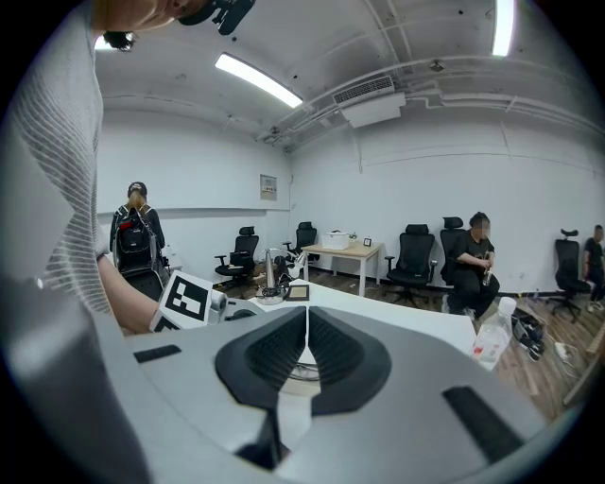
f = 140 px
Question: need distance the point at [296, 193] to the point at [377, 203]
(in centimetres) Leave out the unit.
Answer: 199

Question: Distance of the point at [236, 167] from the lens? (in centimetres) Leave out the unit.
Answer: 252

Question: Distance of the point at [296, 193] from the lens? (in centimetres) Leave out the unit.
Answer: 353

